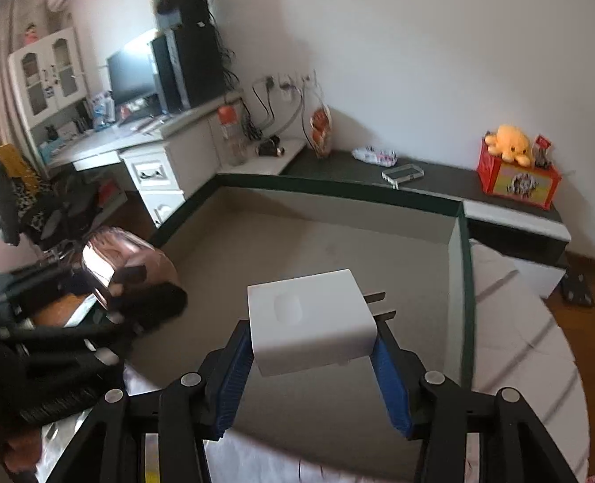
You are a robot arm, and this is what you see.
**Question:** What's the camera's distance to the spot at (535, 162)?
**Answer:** ~72.2 centimetres

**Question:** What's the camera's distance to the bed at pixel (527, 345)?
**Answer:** ~15.4 centimetres

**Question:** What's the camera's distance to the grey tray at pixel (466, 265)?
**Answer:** ~17.2 centimetres

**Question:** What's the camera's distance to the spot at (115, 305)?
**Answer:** ~10.1 centimetres

